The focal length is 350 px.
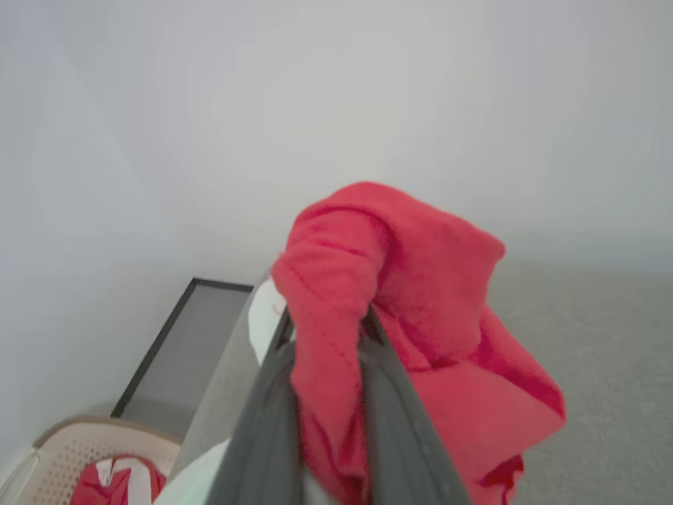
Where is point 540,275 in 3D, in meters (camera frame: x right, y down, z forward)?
(0.232, 0.027, 0.392)

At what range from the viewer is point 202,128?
0.465m

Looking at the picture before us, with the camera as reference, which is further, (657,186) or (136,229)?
(136,229)

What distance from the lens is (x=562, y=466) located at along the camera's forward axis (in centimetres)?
26.0

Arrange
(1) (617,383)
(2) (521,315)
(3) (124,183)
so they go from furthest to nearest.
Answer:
1. (3) (124,183)
2. (2) (521,315)
3. (1) (617,383)

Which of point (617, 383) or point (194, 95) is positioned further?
point (194, 95)

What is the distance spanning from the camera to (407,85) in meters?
0.365

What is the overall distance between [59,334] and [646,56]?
30.47 inches

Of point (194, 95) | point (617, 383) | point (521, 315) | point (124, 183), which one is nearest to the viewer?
point (617, 383)

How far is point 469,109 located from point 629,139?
0.564ft

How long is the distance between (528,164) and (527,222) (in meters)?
0.094

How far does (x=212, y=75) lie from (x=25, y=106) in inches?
8.61

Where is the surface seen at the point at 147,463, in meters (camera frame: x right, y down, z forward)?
(-0.313, 0.351, 0.562)

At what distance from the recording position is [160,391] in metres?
0.723

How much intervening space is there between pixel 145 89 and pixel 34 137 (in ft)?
0.468

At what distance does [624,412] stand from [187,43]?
564 mm

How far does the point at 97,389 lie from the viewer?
0.583m

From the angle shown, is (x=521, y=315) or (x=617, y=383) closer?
(x=617, y=383)

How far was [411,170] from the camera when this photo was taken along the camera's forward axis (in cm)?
44.4

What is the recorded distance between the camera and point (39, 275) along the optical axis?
441mm

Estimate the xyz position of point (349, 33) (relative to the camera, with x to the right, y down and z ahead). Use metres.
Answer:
(0.013, -0.222, 0.339)

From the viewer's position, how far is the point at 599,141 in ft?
1.198

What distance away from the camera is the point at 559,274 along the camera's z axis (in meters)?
0.390
